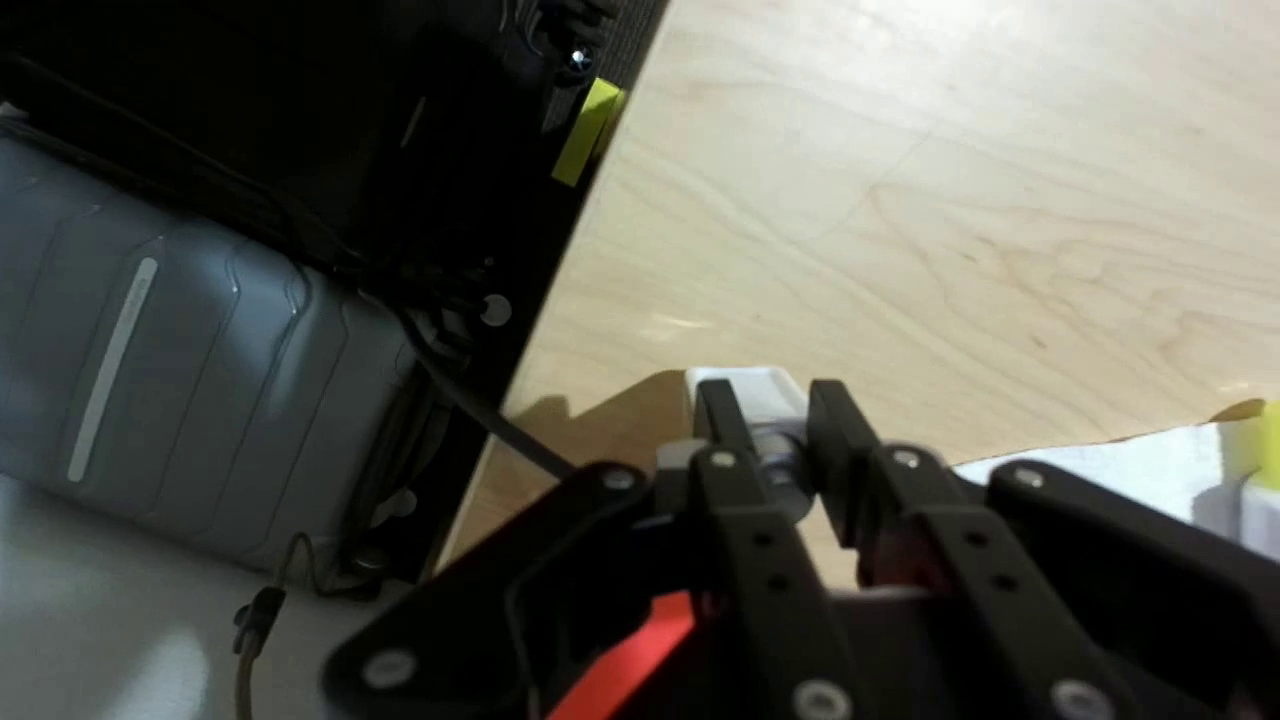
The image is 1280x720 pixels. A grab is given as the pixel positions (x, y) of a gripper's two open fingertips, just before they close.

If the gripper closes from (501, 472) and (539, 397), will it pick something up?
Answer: Yes

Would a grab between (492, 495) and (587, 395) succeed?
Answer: Yes

